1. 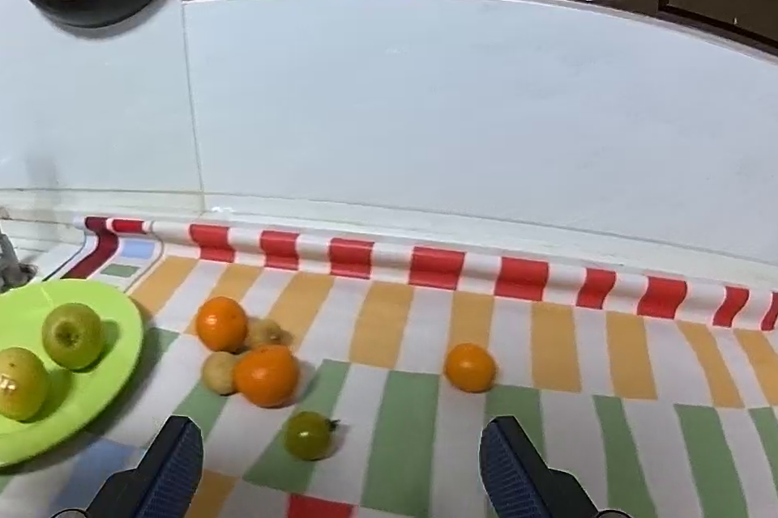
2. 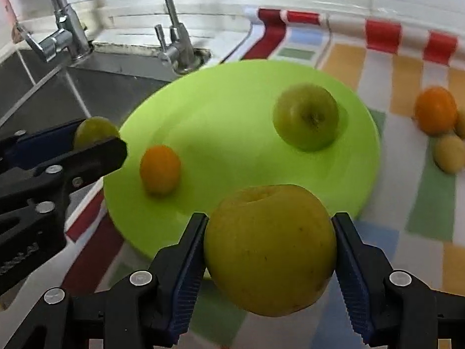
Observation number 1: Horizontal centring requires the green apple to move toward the right.
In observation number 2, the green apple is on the right.
